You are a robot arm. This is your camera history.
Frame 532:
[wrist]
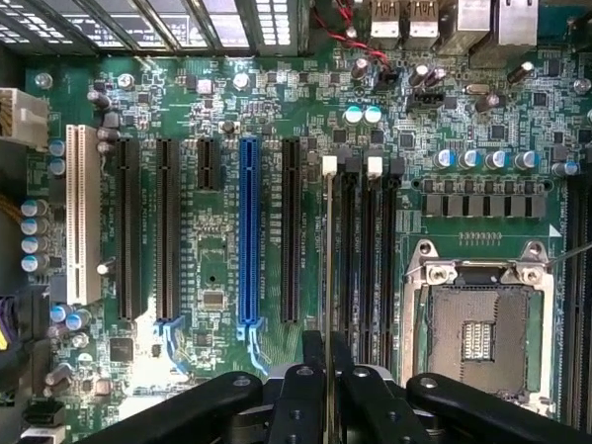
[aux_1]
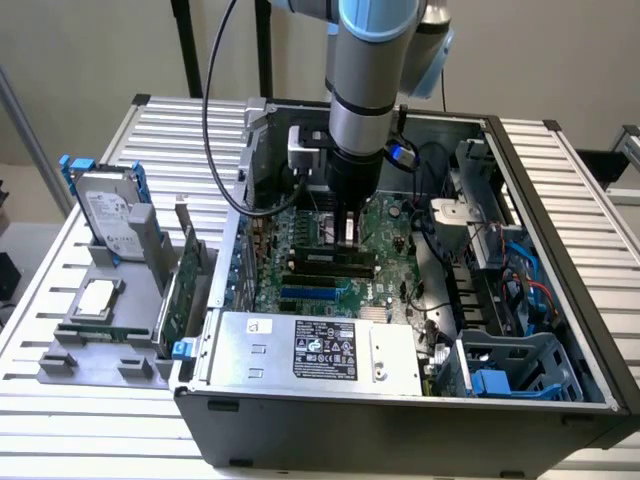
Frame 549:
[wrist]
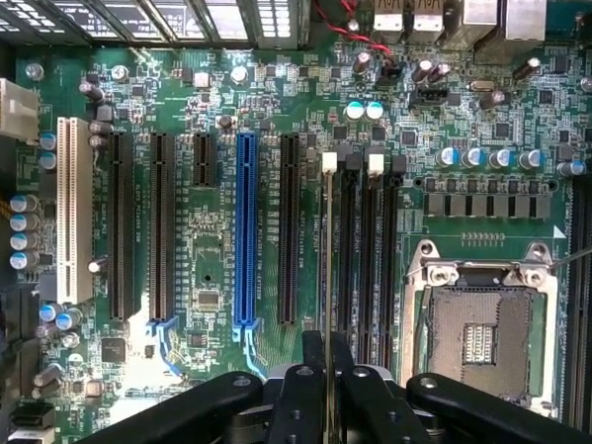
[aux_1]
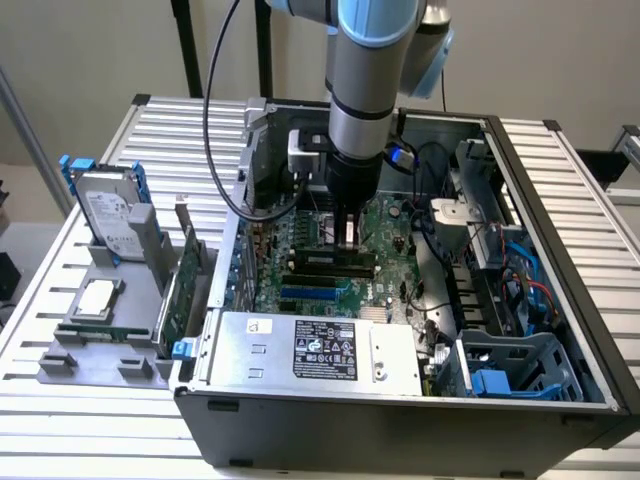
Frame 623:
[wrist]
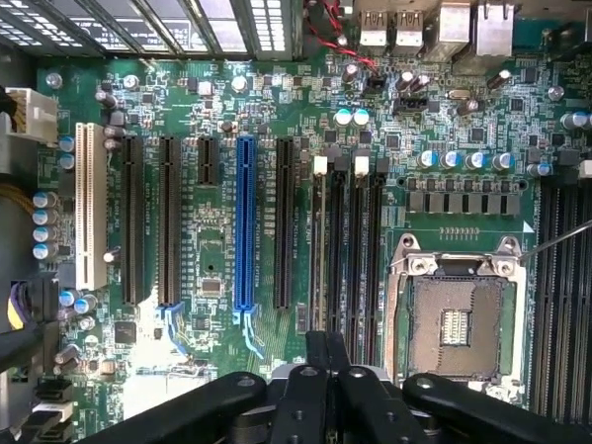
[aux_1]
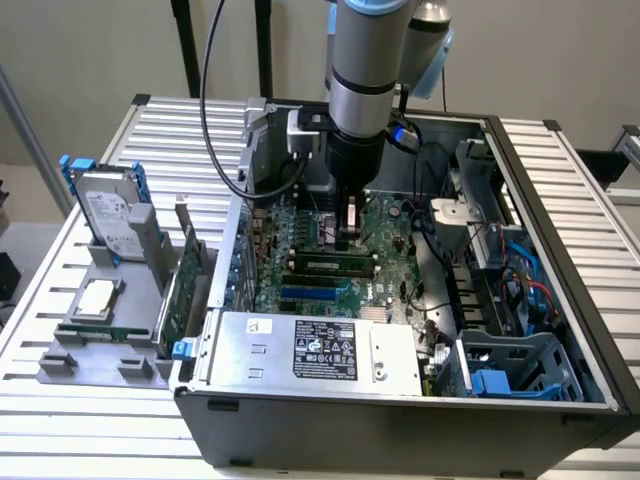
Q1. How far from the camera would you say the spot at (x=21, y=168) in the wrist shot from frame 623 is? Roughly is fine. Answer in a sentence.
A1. The picture puts the spot at (x=21, y=168) in the wrist shot from frame 623 at a depth of 8 in.

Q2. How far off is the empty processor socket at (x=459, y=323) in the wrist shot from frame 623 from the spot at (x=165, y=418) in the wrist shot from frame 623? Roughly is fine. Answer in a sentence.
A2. The distance separating the spot at (x=165, y=418) in the wrist shot from frame 623 and the empty processor socket at (x=459, y=323) in the wrist shot from frame 623 is roughly 7 in.

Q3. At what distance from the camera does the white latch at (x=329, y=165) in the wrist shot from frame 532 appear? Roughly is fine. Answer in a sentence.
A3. The z-distance from the camera to the white latch at (x=329, y=165) in the wrist shot from frame 532 is 7 in.

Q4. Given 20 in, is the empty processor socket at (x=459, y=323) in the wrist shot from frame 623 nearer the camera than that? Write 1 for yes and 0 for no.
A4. 1

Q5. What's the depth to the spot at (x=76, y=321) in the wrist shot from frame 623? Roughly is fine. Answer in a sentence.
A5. The spot at (x=76, y=321) in the wrist shot from frame 623 has a depth from the camera of 8 in.

